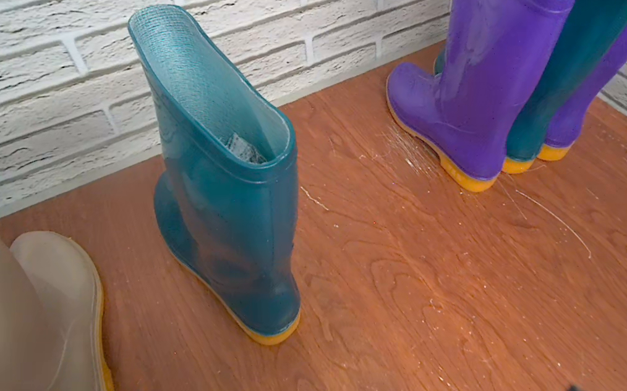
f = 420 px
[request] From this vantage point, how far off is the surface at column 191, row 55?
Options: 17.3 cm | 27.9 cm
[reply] 27.9 cm
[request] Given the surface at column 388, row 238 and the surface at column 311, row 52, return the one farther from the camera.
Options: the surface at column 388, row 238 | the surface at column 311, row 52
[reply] the surface at column 311, row 52
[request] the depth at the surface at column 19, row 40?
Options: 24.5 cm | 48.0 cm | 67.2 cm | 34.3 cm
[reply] 48.0 cm
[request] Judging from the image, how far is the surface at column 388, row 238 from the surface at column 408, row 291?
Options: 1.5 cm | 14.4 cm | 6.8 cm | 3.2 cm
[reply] 6.8 cm
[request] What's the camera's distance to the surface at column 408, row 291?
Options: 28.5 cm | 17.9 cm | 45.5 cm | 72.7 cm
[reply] 45.5 cm
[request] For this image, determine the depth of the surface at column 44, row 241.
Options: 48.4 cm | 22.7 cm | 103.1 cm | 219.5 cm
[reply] 48.4 cm
